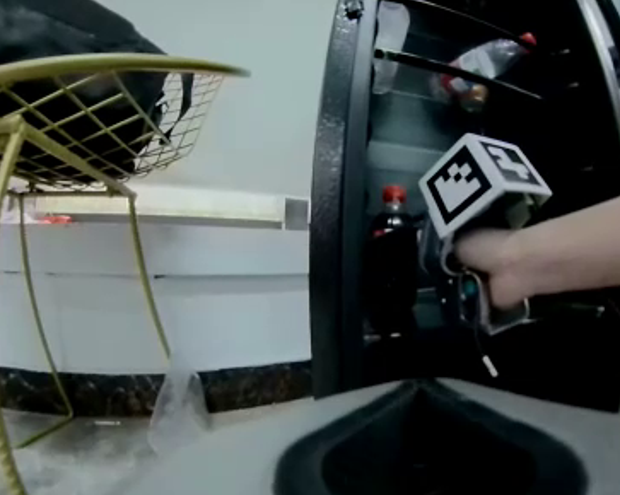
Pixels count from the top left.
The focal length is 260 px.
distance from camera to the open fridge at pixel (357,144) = 6.5 in
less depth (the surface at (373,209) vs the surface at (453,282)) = the surface at (453,282)
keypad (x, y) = not visible
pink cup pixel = no pink cup visible
